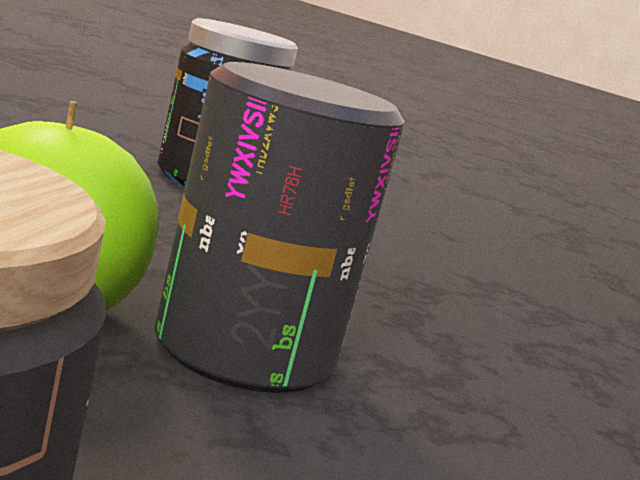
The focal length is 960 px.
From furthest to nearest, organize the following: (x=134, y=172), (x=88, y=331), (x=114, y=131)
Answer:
(x=114, y=131) > (x=134, y=172) > (x=88, y=331)

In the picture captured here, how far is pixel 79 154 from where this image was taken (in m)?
0.338

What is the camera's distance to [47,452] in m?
0.177

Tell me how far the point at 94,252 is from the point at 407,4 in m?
3.190

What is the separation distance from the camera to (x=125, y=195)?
341mm

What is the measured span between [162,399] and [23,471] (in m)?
0.159

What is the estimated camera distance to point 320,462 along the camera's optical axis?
316 mm

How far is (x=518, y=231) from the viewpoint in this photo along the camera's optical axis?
0.725 meters

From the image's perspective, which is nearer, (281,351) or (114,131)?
(281,351)

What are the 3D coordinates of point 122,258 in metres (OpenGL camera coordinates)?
(-0.071, -0.007, -0.342)

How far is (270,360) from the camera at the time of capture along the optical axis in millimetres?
347

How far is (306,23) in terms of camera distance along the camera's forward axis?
93.84 inches

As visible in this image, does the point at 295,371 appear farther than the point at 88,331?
Yes

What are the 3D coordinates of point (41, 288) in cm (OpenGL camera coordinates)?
(-4.8, -0.8, -16.4)

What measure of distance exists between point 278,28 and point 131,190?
171.8 cm

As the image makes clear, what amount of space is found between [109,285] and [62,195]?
0.155 m

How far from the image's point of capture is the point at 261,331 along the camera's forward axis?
342 millimetres

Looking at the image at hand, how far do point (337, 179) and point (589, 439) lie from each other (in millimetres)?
156

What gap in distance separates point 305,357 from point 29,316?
0.644ft

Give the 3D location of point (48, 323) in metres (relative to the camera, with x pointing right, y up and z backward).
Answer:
(-0.049, -0.015, -0.171)

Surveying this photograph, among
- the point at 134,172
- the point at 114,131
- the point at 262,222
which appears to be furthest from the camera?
the point at 114,131

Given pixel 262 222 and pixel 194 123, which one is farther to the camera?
pixel 194 123

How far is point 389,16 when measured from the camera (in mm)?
3294
